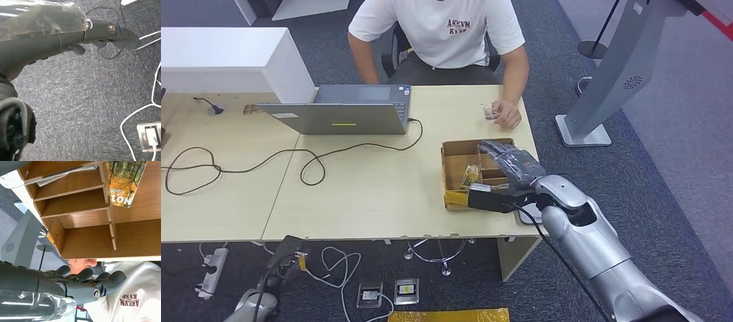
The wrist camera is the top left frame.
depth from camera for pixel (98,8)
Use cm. 89
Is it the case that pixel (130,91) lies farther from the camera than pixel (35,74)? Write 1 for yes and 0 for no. 0
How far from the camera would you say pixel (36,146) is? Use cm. 85
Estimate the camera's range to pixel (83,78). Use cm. 83
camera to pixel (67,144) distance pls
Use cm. 79
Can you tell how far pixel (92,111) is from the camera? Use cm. 78
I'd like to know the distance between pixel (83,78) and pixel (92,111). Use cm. 19
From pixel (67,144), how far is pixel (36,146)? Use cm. 20
